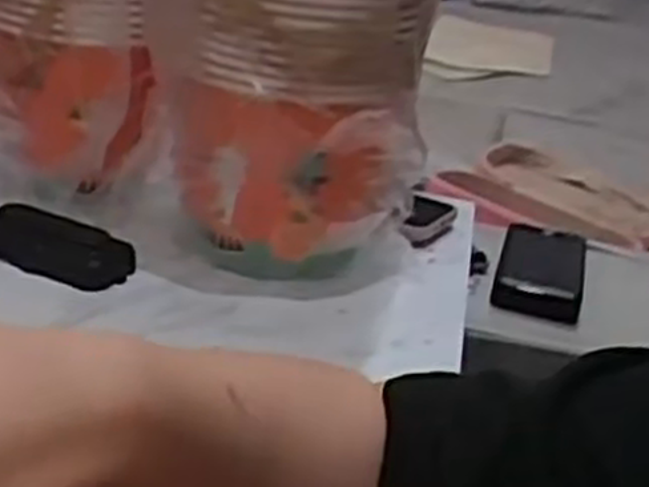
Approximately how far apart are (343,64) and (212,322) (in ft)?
0.573

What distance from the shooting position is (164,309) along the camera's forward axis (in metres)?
0.646

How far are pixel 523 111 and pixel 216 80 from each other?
1.482 meters

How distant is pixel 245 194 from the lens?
65.9 cm

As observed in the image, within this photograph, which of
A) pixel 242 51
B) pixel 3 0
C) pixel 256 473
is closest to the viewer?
pixel 256 473

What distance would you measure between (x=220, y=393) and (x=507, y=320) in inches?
23.60

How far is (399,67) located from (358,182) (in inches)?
3.20

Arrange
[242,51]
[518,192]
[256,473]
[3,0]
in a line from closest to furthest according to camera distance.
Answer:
[256,473], [242,51], [3,0], [518,192]

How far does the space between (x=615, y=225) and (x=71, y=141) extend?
891mm

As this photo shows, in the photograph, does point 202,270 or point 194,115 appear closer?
point 194,115

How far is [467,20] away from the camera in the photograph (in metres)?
2.543

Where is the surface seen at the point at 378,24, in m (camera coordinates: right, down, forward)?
(0.032, -0.130, 0.626)

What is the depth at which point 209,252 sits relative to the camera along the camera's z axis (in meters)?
0.697

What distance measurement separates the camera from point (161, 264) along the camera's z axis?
69.0 cm

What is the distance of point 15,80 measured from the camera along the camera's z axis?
69.7cm

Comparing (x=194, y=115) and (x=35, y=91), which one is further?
(x=35, y=91)

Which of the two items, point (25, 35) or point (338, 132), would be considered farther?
point (25, 35)

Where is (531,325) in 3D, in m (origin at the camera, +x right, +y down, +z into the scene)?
(0.168, 0.067, 0.877)

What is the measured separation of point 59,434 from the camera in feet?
0.724

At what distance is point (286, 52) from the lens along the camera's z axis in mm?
615

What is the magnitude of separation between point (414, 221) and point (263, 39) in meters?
0.222

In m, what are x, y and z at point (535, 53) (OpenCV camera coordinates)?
(0.463, -0.418, 2.352)

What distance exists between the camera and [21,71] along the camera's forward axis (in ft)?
2.273
